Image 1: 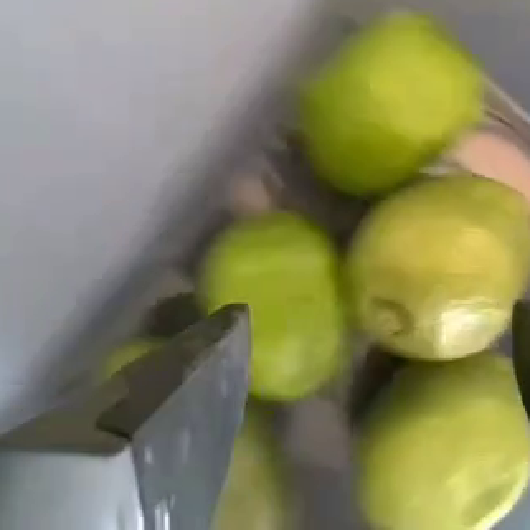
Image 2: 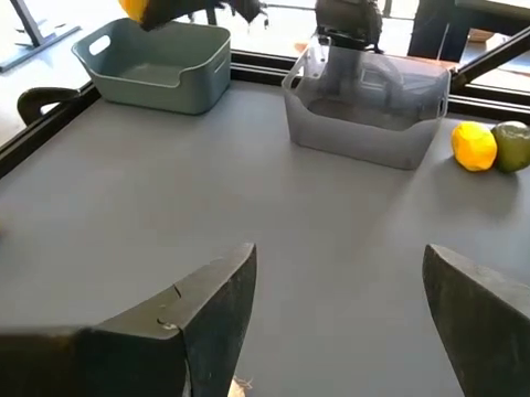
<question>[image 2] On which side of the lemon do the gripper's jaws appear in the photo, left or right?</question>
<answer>left</answer>
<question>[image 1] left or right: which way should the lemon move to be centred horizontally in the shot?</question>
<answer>left</answer>
